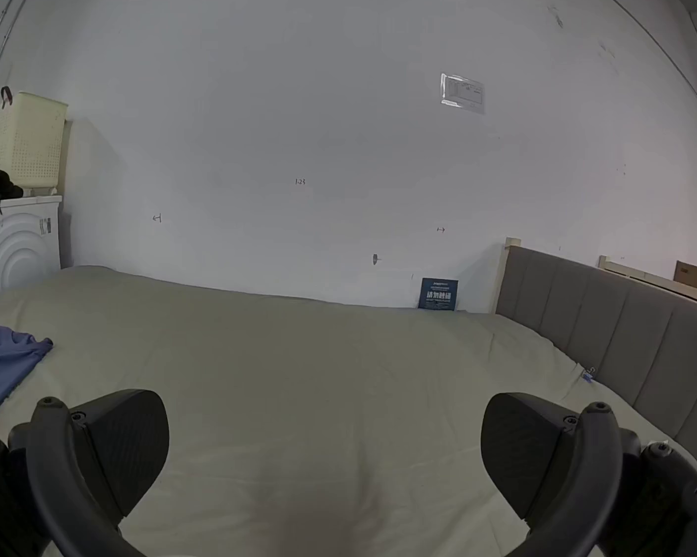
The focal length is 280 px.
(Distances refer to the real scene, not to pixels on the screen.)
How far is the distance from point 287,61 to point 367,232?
81.8 cm

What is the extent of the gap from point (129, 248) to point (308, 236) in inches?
34.30

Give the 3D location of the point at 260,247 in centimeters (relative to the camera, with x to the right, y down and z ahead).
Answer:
(-36.1, -12.7, 111.0)

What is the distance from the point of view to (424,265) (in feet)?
3.892

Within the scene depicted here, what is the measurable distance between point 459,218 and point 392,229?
1.001ft

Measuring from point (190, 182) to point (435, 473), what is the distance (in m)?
1.256

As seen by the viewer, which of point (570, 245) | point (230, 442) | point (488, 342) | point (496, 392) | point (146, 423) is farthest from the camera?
point (570, 245)

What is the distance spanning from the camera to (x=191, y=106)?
936mm

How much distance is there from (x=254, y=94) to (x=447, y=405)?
4.106ft

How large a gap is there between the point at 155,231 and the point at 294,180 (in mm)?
678

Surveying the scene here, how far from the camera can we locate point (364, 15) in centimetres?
88.5

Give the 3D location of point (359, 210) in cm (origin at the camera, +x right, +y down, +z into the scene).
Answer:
(4.7, -27.1, 110.9)

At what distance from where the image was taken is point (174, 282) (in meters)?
1.114

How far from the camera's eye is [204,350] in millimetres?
608

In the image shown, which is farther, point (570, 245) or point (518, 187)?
point (570, 245)

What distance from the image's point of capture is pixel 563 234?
1.214 meters

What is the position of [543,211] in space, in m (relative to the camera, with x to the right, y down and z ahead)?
(0.980, -0.312, 1.173)

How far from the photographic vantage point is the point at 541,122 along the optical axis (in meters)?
1.064

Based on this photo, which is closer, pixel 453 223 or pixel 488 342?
pixel 488 342

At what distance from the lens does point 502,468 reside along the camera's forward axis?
7.0 cm

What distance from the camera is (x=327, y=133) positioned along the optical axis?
1.024 meters

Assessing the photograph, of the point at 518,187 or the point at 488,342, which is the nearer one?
the point at 488,342

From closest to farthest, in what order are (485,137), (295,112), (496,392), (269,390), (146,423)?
(146,423) → (269,390) → (496,392) → (295,112) → (485,137)
